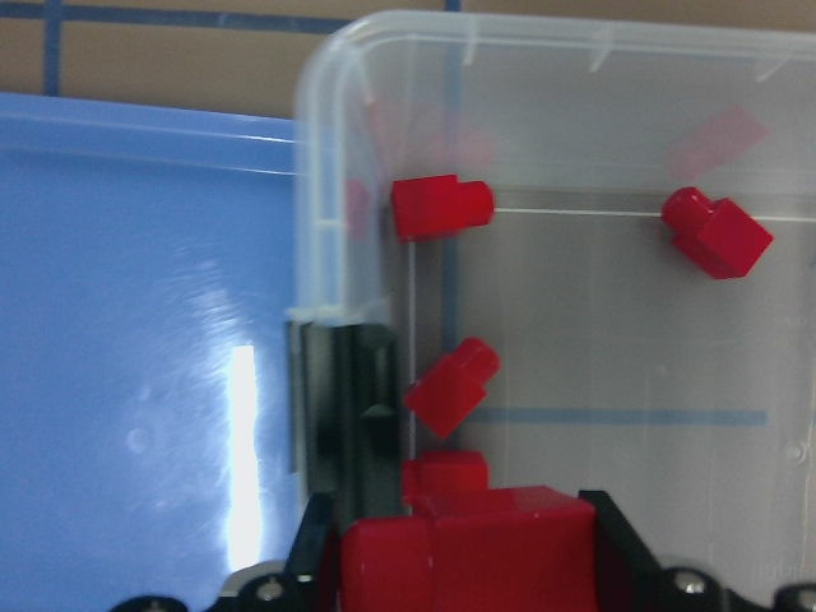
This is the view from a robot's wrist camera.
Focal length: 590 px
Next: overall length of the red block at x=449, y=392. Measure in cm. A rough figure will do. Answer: 5cm.
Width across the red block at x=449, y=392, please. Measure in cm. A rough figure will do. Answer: 3cm.
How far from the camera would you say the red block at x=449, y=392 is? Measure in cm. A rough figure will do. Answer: 31cm.
